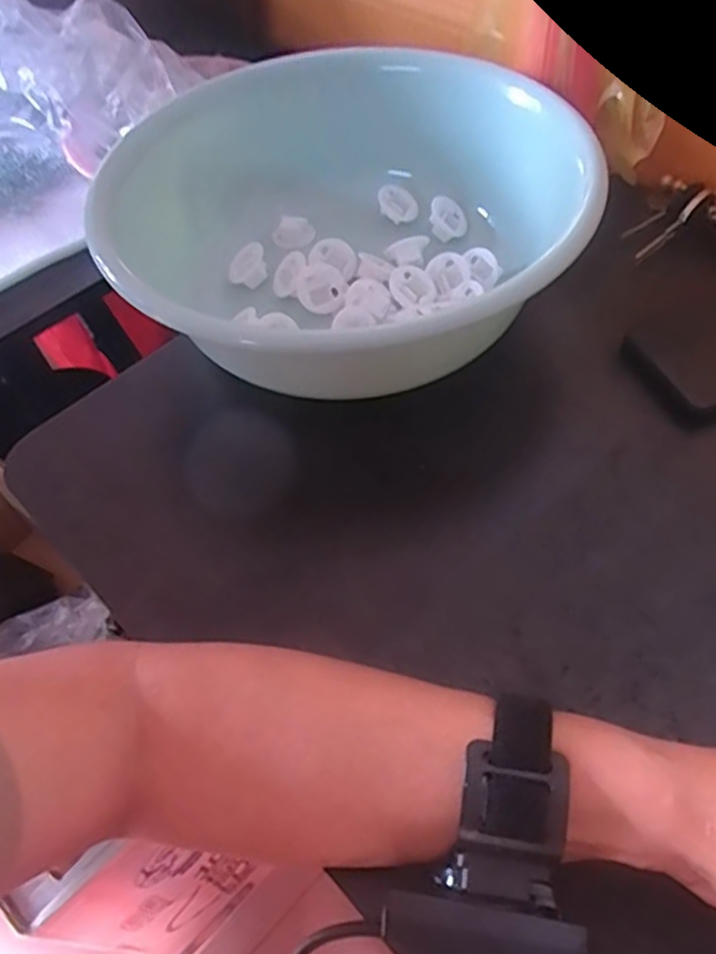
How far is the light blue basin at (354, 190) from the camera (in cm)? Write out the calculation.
Endpoints: (86, 207), (606, 207)
Physical size ≈ 33.1 cm
Size in the image = 606 - 86 = 520 px
Focal length ≈ 700 px
Distance = focal length * physical size / size in the image = 700 * 33.1 / 520 = 44.6 cm
